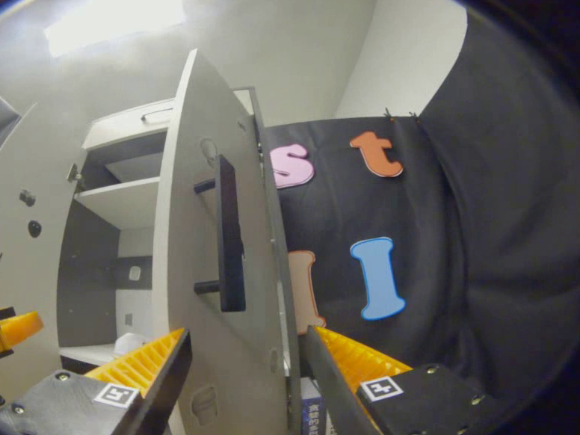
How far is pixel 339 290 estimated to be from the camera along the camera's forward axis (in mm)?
725

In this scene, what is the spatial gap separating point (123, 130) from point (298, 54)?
6.346 feet

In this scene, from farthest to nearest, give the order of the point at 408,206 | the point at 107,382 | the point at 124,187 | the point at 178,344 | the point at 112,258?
the point at 408,206 > the point at 112,258 > the point at 124,187 > the point at 178,344 > the point at 107,382

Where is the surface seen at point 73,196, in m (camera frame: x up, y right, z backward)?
(0.075, -0.561, -0.438)

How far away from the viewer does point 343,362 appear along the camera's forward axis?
0.099 m

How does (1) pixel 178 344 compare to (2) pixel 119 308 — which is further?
(2) pixel 119 308

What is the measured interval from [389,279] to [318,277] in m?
0.237

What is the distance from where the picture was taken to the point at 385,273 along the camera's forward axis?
2.349 feet

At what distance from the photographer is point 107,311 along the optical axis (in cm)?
50.6

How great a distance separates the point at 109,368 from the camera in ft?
0.213

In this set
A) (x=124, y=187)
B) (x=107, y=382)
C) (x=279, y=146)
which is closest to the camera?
(x=107, y=382)

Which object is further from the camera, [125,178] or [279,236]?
[125,178]

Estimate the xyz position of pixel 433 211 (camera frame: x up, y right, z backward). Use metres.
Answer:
(0.034, 0.529, -0.766)

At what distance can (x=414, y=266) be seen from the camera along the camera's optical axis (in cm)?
70.4

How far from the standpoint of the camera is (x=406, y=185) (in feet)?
2.727

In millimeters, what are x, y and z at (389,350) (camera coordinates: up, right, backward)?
(-468, 349, -615)

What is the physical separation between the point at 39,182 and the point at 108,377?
1.842 feet

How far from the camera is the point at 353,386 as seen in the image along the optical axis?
0.250ft

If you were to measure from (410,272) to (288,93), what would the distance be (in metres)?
2.272

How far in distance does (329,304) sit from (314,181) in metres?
0.515

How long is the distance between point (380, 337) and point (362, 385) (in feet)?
2.368

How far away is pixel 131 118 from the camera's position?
21.82 inches

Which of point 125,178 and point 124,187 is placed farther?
point 125,178
